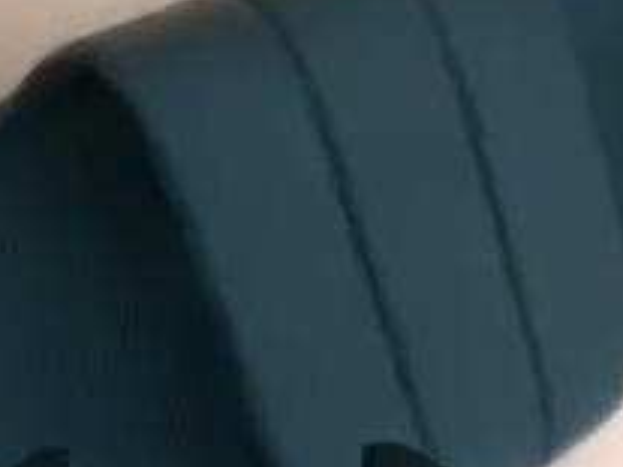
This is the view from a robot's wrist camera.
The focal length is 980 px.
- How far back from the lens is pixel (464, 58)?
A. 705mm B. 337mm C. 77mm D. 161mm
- D
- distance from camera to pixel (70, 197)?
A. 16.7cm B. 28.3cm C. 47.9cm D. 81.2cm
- A
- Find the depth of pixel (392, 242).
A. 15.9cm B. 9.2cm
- A
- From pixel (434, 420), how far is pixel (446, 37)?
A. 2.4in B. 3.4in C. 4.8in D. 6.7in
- A
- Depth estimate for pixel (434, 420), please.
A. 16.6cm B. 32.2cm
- A
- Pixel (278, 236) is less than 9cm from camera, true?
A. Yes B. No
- B
